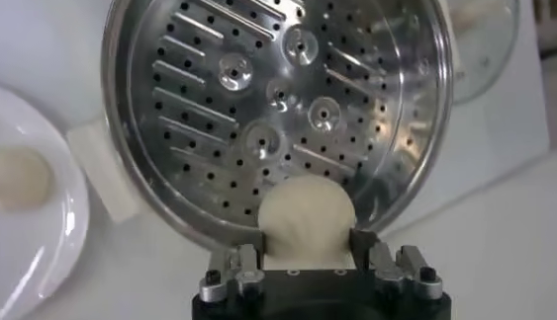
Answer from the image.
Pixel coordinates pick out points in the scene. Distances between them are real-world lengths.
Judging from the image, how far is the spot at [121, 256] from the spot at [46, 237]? 9.1 cm
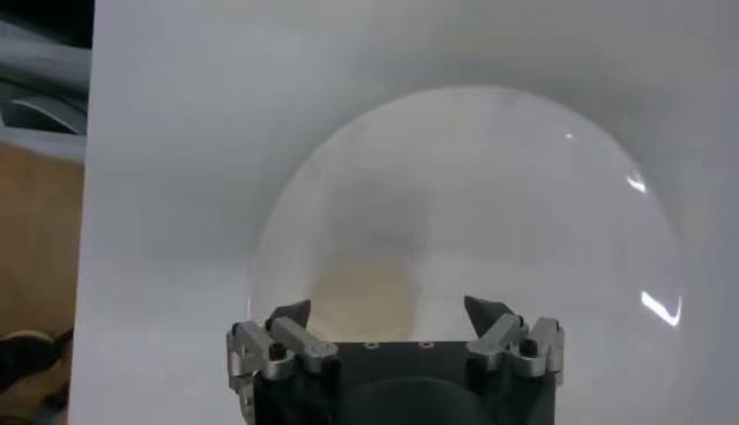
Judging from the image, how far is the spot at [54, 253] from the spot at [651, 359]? 119.7 cm
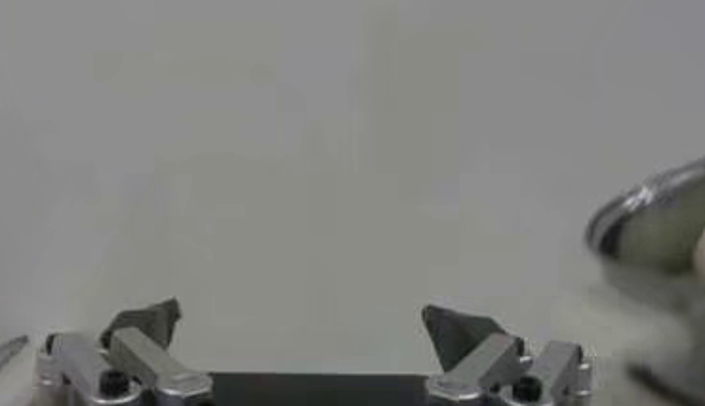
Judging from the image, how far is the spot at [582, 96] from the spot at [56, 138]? 55.3 cm
